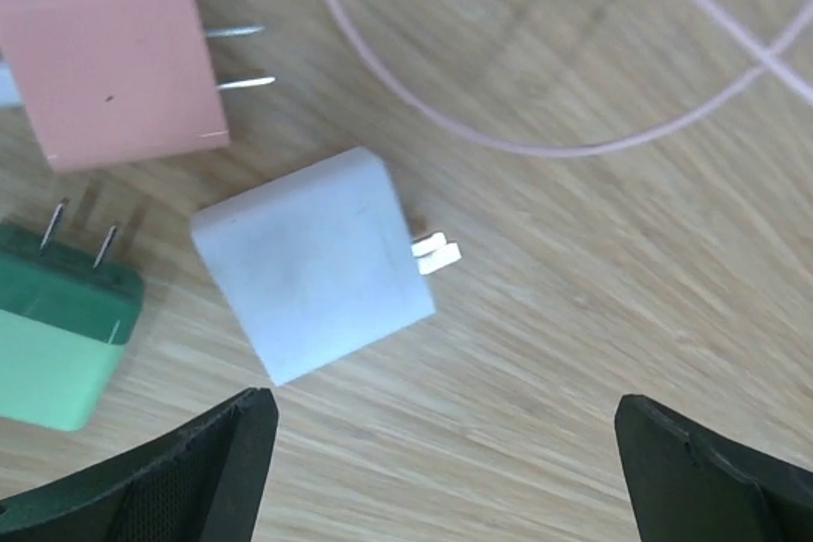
Q: Suppose a grasp at the current spot misses the green plug. Seen from the camera, which side of the empty grasp is the green plug on, left or right?
A: Left
Q: If a conveyor moved the green plug sideways until it reached the gripper, would it carry the green plug right or left in the camera image?
A: Right
Q: Which side of the pink socket is its near side to the gripper, right or left, as the camera sees it?
A: Right
Q: Using screen coordinates where y increases downward, is the dy needed to move a cursor from the pink socket to the green plug positive or negative?
A: Positive
